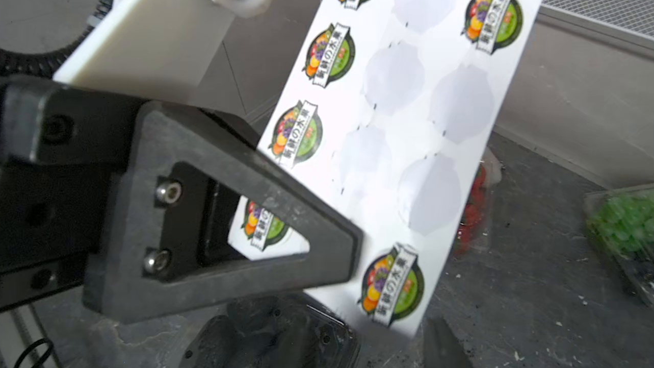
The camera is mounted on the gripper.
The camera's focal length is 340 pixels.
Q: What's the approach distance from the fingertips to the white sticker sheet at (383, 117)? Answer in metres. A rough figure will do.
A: 0.05
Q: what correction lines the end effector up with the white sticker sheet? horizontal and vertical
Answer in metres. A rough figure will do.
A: right: 0.00; up: 0.04
